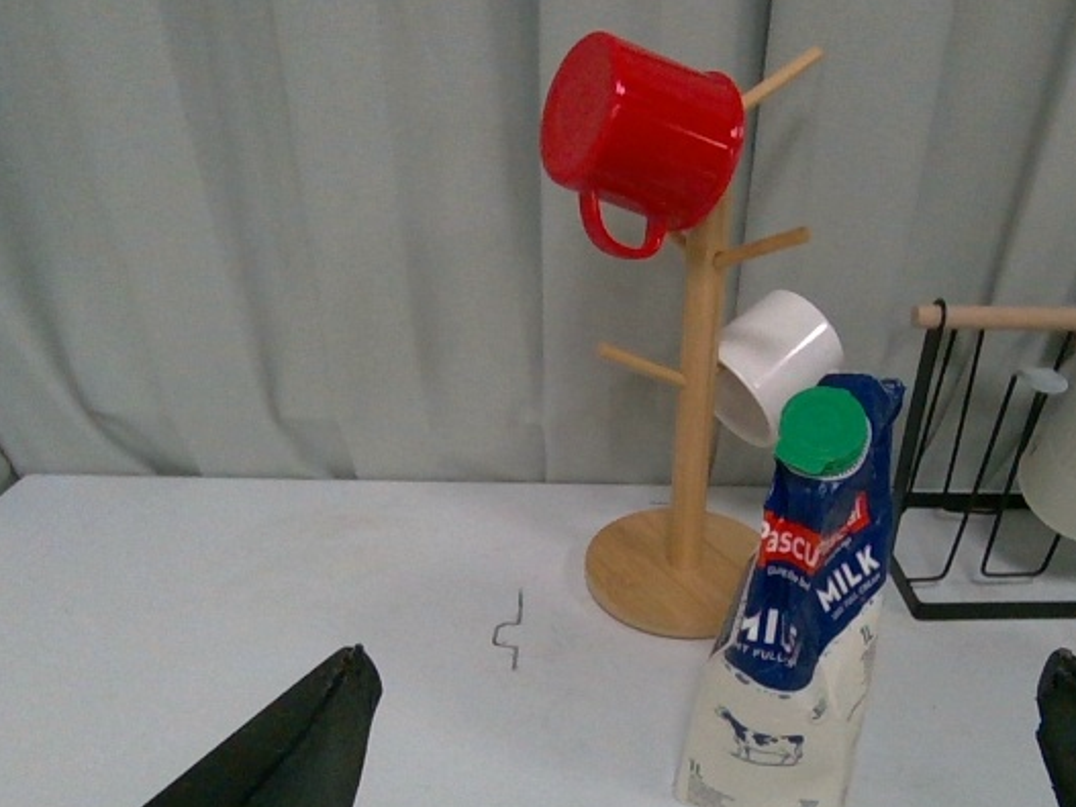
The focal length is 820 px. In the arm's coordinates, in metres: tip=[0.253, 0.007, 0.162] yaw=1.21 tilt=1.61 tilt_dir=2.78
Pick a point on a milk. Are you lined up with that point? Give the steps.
Milk: pixel (797, 605)
Going straight down, the gripper lands: below the picture
Offset right in the picture ≈ 0.063 m
Offset up in the picture ≈ 0.163 m
Picture right, in the arm's axes = (cos(yaw), sin(yaw)) = (cos(1.21), sin(1.21)) = (0.353, 0.936)
Picture up, in the arm's axes = (-sin(yaw), cos(yaw)) = (-0.936, 0.353)
Move = offset right · picture right + offset up · picture up = 0.063 · (0.353, 0.936) + 0.163 · (-0.936, 0.353) = (-0.130, 0.117) m
Goal = tip + move = (0.253, 0.007) + (-0.130, 0.117) = (0.123, 0.124) m
Distance to move = √((-0.130)² + 0.117²) = 0.175 m
Lined up (within 0.02 m)? 0.175 ≥ 0.02, so no
